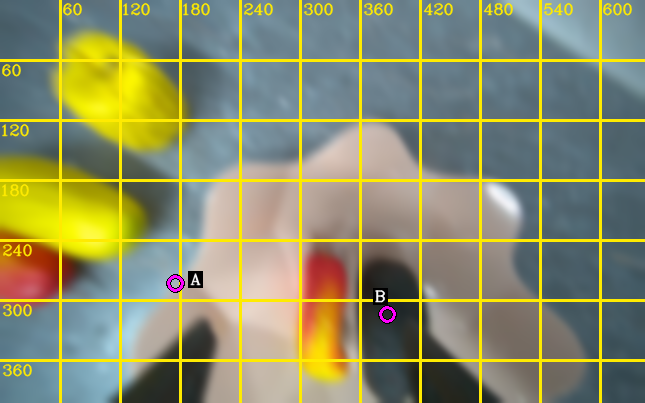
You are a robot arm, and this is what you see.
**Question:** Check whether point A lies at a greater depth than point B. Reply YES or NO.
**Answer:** YES

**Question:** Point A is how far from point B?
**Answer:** 6.5in

